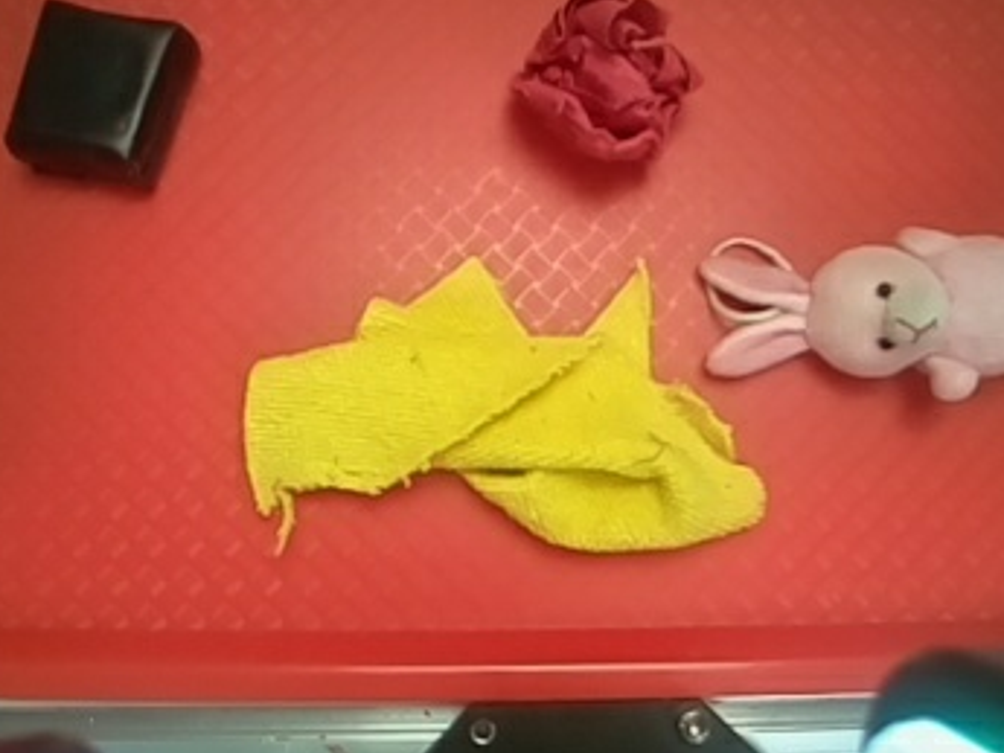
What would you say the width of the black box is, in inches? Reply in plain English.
Edge to edge, the black box spans 1.7 inches.

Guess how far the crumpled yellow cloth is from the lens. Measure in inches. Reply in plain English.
In camera coordinates, the crumpled yellow cloth has a depth of 10.5 inches.

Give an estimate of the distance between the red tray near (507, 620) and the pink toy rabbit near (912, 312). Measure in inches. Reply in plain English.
The distance of the red tray from the pink toy rabbit is about 5.6 inches.

